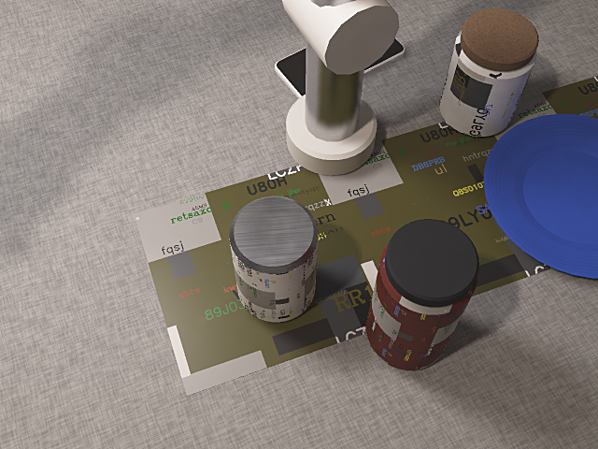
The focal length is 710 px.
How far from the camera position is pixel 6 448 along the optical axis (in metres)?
0.604

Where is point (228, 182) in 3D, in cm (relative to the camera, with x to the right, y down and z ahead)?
(-7.4, -4.4, 74.3)

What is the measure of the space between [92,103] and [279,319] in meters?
0.342

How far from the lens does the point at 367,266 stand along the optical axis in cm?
69.4

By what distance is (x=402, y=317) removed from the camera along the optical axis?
546 millimetres

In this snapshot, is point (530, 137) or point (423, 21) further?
point (423, 21)

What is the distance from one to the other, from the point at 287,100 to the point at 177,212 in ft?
0.610

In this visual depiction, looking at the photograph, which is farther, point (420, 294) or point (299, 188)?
point (299, 188)

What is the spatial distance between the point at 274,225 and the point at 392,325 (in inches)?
4.97

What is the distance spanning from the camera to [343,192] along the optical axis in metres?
0.737

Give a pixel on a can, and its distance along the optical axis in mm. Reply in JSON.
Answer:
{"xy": [275, 257], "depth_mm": 574}

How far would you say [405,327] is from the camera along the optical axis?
0.557 m

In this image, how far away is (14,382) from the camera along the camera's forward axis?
2.079 ft

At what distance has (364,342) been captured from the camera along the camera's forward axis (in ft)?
2.146

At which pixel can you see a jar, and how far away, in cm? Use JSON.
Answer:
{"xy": [488, 71], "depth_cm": 68.9}

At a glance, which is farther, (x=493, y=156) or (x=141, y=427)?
(x=493, y=156)

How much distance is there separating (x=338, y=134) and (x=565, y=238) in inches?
9.80

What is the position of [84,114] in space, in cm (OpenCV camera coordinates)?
(-23.9, -12.2, 78.9)

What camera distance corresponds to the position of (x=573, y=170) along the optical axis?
2.453 ft
